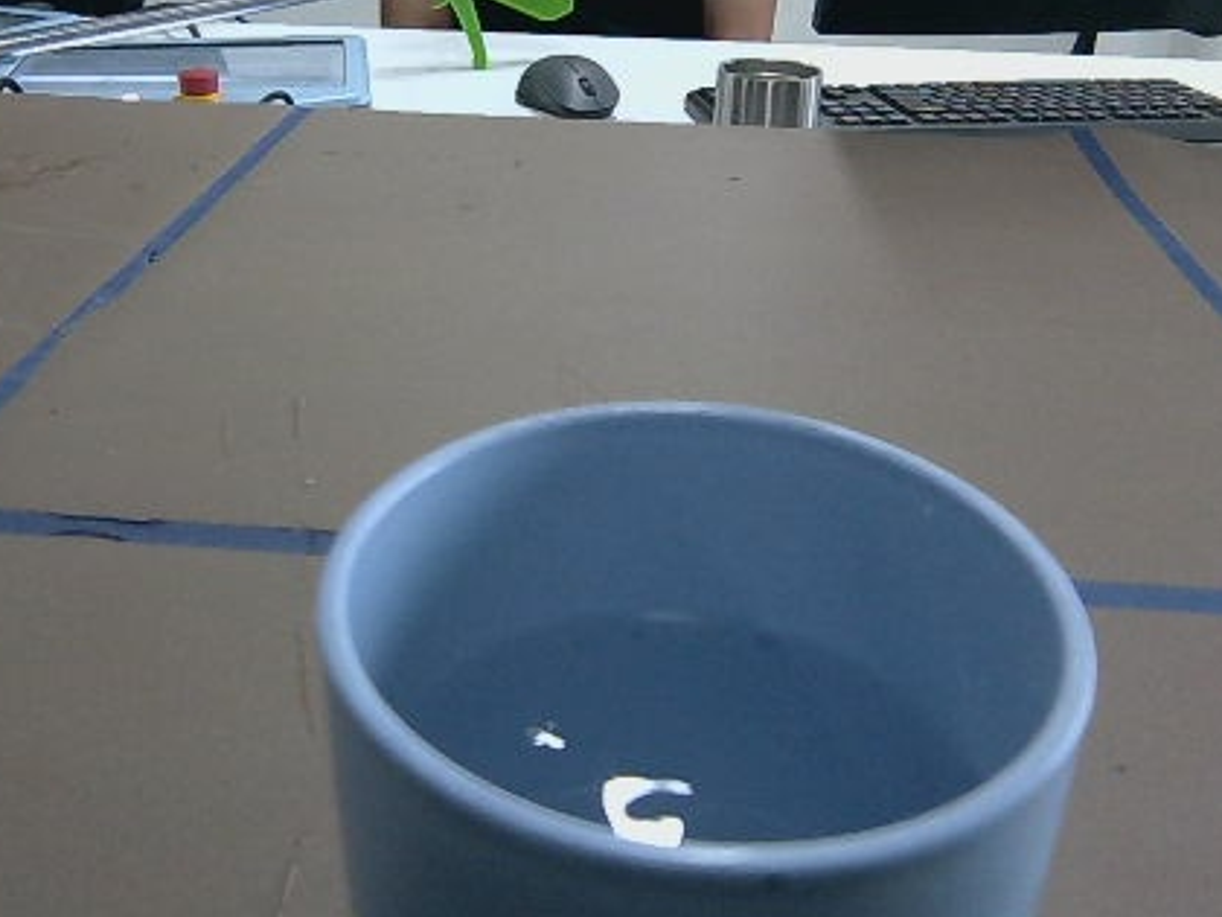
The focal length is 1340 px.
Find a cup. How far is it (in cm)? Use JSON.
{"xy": [708, 682], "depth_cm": 18.1}
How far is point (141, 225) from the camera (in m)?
0.543
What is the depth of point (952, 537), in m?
0.156
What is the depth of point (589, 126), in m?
0.687
